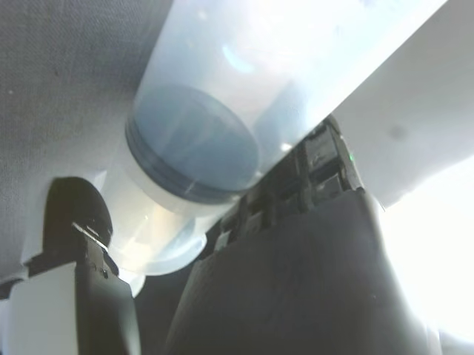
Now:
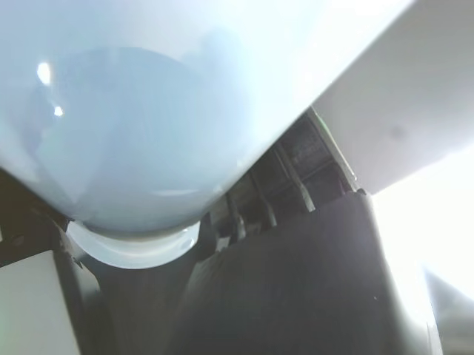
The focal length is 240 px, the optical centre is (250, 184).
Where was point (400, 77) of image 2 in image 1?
[358, 135]
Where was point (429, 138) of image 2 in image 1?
[391, 186]
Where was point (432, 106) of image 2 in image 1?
[389, 158]
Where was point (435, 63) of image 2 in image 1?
[386, 124]
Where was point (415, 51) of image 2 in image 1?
[368, 114]
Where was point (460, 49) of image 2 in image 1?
[404, 112]
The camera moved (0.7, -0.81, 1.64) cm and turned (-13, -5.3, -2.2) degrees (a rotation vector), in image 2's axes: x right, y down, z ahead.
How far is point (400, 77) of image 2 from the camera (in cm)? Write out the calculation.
Same point in image 1: (358, 135)
Lens distortion: small
Without the rotation = (358, 135) rotated by (13, 5.3, 2.2) degrees = (399, 76)
Disparity in x = 399 − 400 = -1 px, too small to triangulate
Estimated depth ≈ 41.0 cm
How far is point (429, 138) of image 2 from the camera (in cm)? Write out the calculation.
Same point in image 1: (391, 186)
Lens distortion: small
Without the rotation = (391, 186) rotated by (13, 5.3, 2.2) degrees = (427, 135)
Disparity in y = 135 − 138 = -3 px, too small to triangulate
Estimated depth ≈ 43.5 cm
